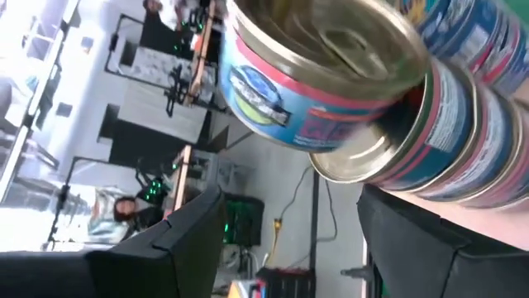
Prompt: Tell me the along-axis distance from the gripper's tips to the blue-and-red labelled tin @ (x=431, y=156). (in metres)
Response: 0.025 m.

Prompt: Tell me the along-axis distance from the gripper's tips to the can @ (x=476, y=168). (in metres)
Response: 0.036 m.

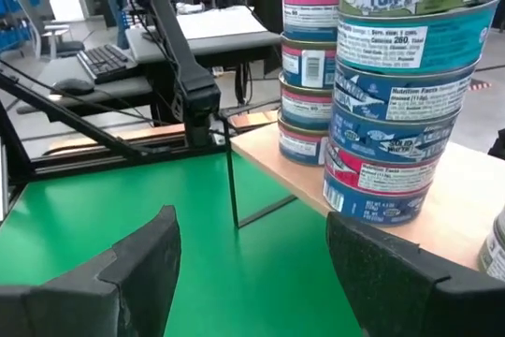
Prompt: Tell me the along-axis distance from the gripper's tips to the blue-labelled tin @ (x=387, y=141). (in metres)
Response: 0.100 m.

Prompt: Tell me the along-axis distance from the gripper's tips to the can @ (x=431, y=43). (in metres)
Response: 0.079 m.

